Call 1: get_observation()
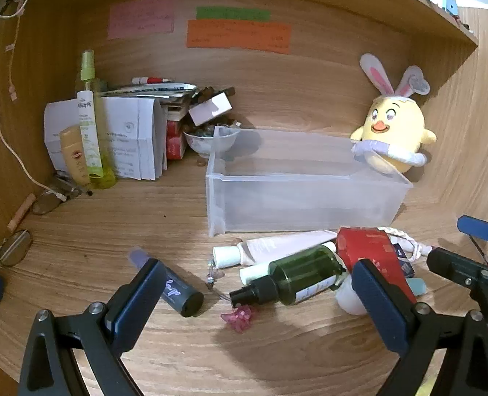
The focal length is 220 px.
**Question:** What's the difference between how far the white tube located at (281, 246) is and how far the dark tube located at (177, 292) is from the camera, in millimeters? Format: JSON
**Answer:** {"answer_mm": 69}

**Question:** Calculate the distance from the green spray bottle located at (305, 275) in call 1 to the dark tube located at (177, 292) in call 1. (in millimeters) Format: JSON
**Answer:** {"answer_mm": 100}

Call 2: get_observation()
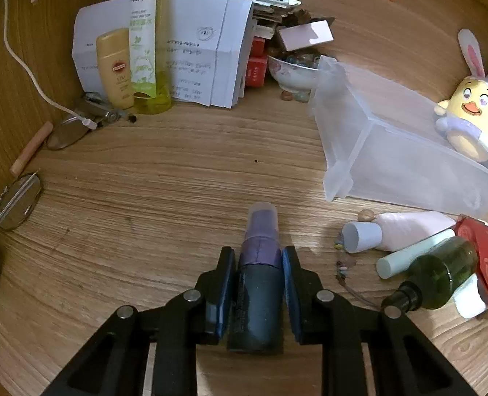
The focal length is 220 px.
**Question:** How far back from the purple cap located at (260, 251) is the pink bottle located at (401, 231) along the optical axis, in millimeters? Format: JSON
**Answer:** {"answer_mm": 31}

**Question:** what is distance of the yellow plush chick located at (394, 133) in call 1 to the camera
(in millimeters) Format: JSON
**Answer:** {"answer_mm": 350}

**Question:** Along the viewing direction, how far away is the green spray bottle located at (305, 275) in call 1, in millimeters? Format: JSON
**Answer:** {"answer_mm": 165}

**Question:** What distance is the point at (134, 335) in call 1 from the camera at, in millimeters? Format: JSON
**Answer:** {"answer_mm": 67}

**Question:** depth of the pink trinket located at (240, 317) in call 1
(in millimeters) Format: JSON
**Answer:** {"answer_mm": 165}

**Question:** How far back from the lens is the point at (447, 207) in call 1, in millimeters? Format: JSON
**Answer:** {"answer_mm": 317}

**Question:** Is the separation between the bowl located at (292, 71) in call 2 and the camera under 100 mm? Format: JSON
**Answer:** {"answer": false}

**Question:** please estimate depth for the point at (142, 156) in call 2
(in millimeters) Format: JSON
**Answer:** {"answer_mm": 185}

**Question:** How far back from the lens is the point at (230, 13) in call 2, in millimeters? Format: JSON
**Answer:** {"answer_mm": 162}

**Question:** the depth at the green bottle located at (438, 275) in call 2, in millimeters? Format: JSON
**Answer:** {"answer_mm": 91}

